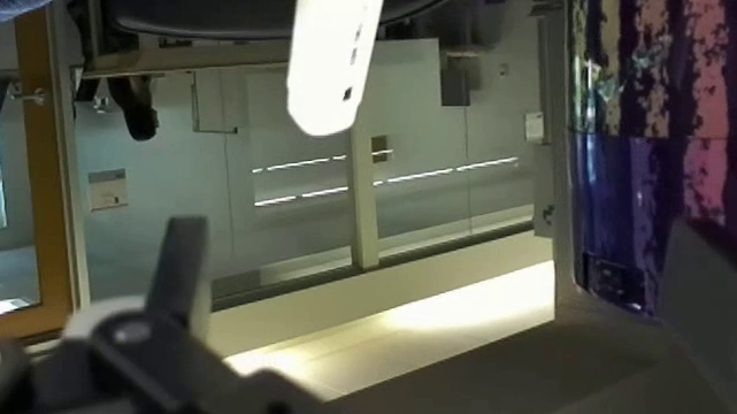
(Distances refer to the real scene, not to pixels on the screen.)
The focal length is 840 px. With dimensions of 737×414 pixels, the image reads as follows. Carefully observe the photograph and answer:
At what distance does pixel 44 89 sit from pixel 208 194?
1.265 metres

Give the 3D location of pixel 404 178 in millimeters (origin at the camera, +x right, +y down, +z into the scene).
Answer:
(244, -207, 6129)

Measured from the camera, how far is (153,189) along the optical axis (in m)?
4.953

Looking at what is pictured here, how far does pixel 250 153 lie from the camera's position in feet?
17.563

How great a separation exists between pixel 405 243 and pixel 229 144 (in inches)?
63.05

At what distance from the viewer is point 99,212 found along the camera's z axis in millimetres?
4735

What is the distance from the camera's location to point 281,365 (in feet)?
15.102

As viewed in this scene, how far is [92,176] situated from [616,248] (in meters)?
4.720

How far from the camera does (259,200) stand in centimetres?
541.0

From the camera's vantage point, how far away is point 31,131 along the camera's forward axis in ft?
14.322

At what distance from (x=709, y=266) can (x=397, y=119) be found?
19.563 ft

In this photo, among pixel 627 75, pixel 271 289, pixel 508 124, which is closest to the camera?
pixel 627 75

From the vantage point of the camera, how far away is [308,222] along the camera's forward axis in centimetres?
564.8

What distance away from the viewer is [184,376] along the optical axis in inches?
4.07

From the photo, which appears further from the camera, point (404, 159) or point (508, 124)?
point (508, 124)

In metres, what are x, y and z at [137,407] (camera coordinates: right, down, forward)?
(-0.029, 0.025, 0.106)

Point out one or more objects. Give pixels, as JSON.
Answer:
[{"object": "marker", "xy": [336, 31]}]

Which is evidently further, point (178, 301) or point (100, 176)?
point (100, 176)
